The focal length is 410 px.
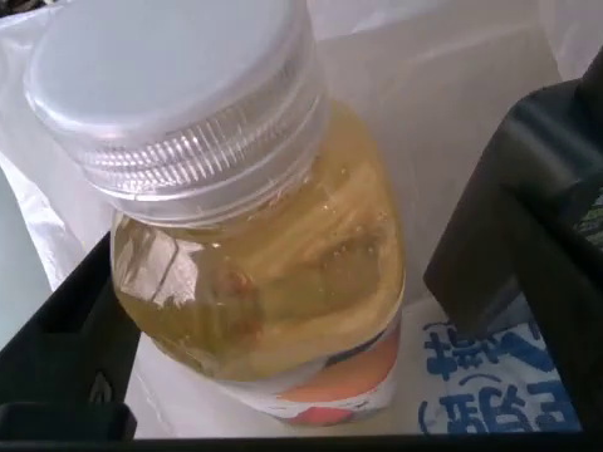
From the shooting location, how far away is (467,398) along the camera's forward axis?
17.1cm

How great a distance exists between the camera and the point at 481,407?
168 mm

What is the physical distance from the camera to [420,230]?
0.705ft

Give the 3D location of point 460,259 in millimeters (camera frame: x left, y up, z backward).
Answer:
(-54, -11, -141)

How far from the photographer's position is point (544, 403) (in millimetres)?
162

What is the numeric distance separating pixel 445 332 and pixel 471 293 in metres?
0.05

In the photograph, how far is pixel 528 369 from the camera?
0.558 ft

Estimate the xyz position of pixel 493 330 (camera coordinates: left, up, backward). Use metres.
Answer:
(-0.078, -0.043, -0.169)

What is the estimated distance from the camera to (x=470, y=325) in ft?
0.53

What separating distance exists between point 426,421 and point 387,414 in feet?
0.05

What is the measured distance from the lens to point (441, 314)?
0.19 m

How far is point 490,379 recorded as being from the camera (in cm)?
17.2

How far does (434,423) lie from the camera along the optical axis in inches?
6.71

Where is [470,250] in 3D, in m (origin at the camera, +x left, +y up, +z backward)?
(-0.055, -0.008, -0.133)
